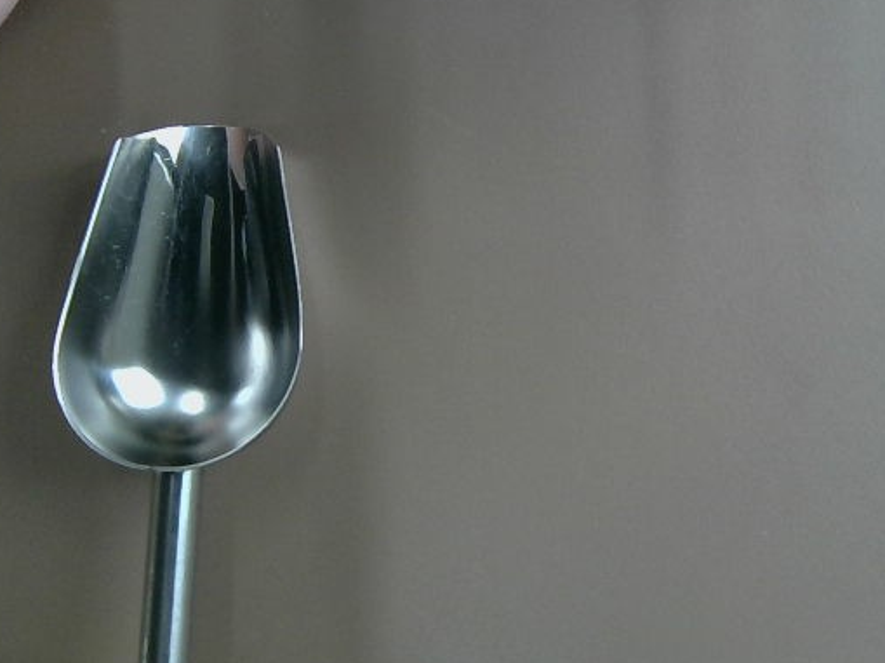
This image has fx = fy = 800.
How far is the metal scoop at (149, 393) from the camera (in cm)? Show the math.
Actual size ≈ 8.6 cm
Opposite edges: (55, 366), (264, 426)
Size in pixels = sqrt((264 - 55)^2 + (426 - 366)^2) = 217 px
Distance = focal length * actual size / size in pixels = 800 * 8.6 / 217 = 31.7 cm
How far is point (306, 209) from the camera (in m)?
0.368
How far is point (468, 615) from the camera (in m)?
0.368
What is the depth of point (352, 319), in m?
0.367
